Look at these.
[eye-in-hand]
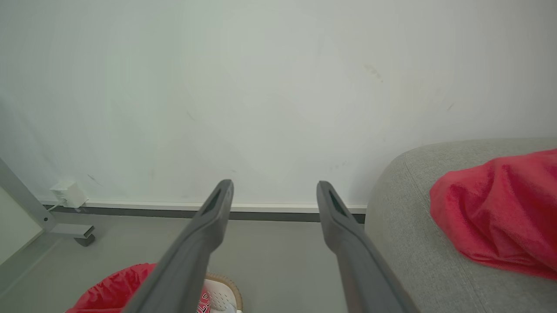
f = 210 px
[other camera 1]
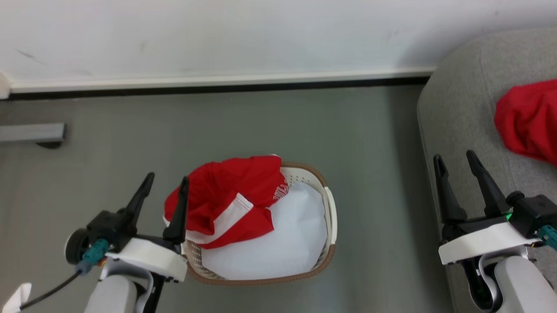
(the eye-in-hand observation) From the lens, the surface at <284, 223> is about 685 mm away.
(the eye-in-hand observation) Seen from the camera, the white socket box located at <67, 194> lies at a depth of 740 mm.
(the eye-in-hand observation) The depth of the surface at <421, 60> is 385 mm.
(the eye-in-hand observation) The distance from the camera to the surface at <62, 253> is 694 mm.
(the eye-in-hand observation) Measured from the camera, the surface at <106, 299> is 392 mm away.
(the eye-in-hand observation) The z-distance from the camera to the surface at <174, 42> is 438 mm.
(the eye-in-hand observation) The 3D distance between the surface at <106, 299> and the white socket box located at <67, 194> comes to 582 mm.
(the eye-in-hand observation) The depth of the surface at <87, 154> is 668 mm.
